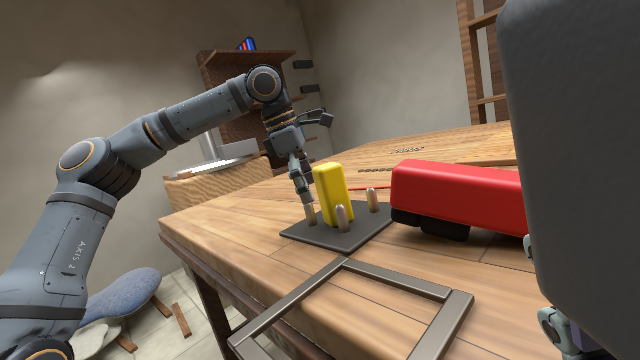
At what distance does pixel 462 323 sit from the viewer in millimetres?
248

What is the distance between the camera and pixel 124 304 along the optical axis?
1706mm

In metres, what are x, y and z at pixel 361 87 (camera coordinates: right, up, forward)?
(0.560, 1.247, 3.439)

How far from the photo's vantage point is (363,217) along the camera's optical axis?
21.50 inches

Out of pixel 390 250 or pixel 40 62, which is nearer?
pixel 390 250

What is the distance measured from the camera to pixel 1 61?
6.355 ft

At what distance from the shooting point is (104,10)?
7.660ft

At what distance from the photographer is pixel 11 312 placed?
0.29 meters

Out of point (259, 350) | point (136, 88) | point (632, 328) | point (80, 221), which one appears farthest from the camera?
point (136, 88)

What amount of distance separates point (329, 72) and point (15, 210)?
11.696ft

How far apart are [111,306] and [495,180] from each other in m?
2.31

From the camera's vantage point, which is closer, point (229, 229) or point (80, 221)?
point (80, 221)

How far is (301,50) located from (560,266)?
14.007 ft

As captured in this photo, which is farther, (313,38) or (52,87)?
(313,38)

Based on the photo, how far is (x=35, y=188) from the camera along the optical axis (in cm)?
204.3

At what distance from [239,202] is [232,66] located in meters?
2.24

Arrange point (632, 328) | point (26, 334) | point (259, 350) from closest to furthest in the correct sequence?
point (632, 328) → point (259, 350) → point (26, 334)

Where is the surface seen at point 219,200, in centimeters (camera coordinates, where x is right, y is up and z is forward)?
(-48.6, -9.9, 123.3)

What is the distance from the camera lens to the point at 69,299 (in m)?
0.34

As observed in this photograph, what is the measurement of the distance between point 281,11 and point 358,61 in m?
1.35

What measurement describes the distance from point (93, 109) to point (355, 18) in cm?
297.6

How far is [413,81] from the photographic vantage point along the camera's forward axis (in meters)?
2.92

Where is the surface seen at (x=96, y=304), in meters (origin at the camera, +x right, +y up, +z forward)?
(-1.569, -0.874, 1.790)
